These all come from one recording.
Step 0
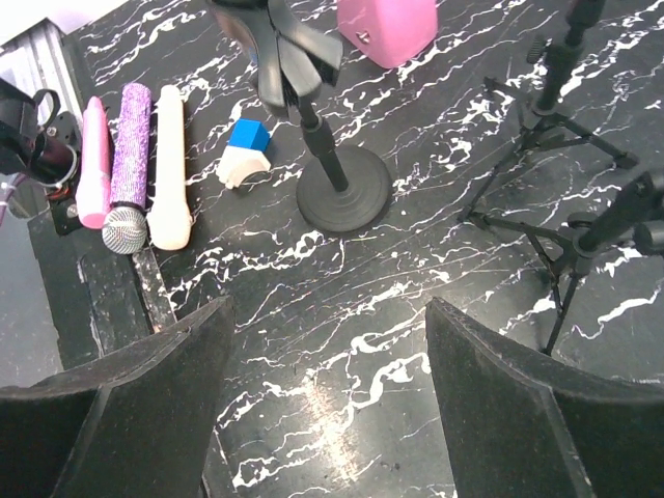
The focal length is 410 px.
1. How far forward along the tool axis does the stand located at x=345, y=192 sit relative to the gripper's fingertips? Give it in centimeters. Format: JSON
{"estimate_cm": 27}
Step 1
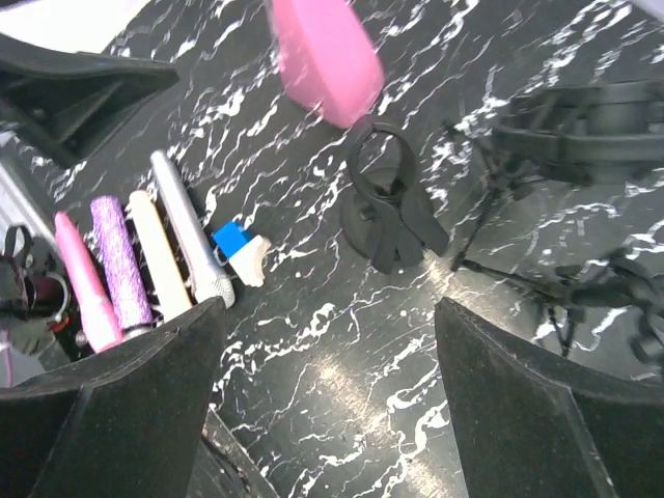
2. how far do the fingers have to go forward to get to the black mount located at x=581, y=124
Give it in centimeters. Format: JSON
{"estimate_cm": 7}
